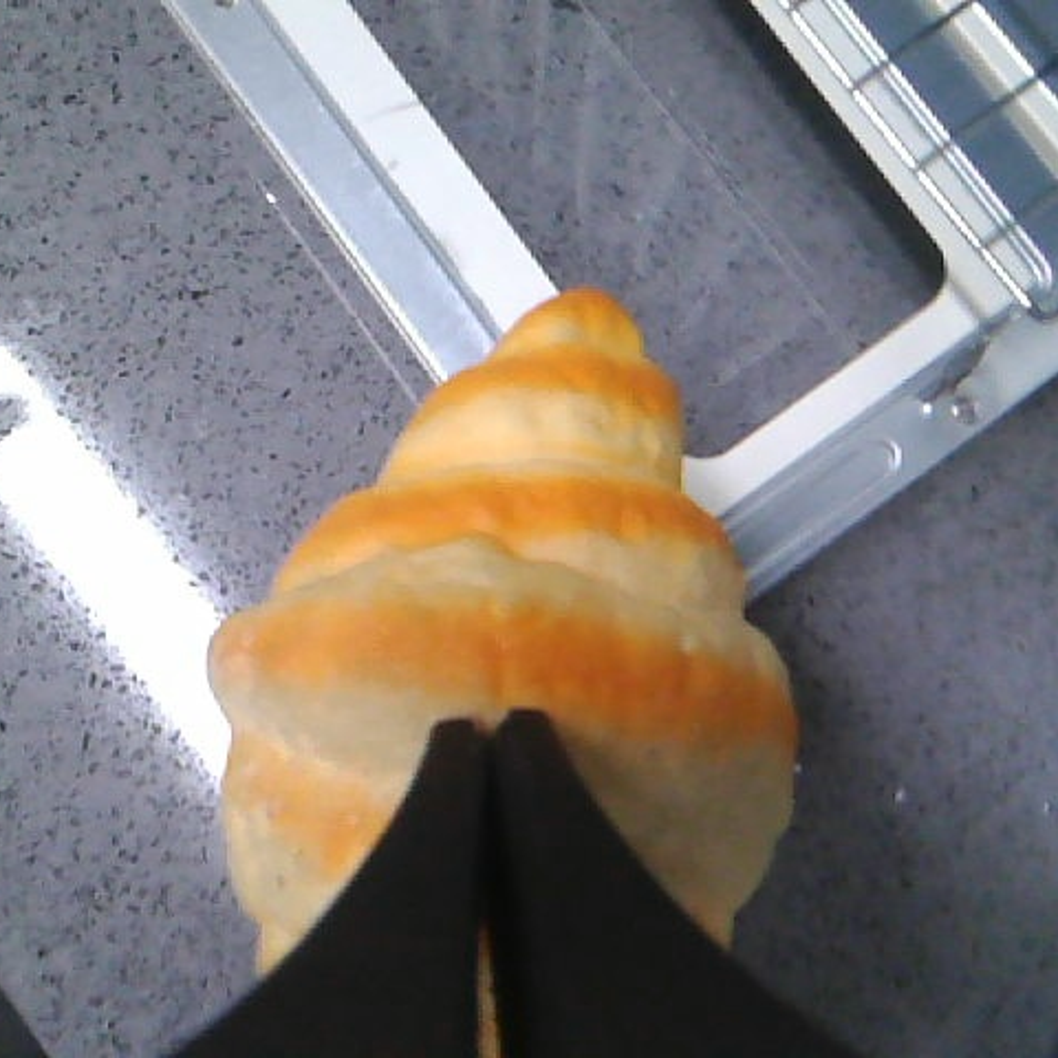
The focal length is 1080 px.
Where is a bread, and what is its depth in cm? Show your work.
Location: (527, 560)
Edge pixels: (210, 661), (741, 606)
Apparent span = √((741 − 210)² + (661 − 606)²) = 534 px
Actual span ≈ 6.8 cm
Depth = focal length × actual span / apparent span = 1080 × 6.8 / 534 = 13.8 cm
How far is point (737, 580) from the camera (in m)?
0.14
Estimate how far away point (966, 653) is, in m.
0.31
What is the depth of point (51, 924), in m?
0.28
